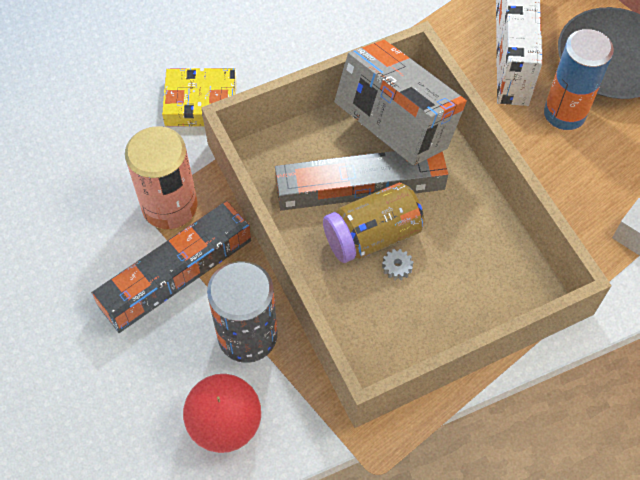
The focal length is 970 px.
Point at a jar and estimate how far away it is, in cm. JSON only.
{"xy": [374, 222], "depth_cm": 107.0}
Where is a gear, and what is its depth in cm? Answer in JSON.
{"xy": [394, 269], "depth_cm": 109.6}
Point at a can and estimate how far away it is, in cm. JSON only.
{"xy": [577, 79], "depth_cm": 111.4}
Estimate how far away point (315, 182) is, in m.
1.123
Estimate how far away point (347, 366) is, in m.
0.976
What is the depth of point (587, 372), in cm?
191.7
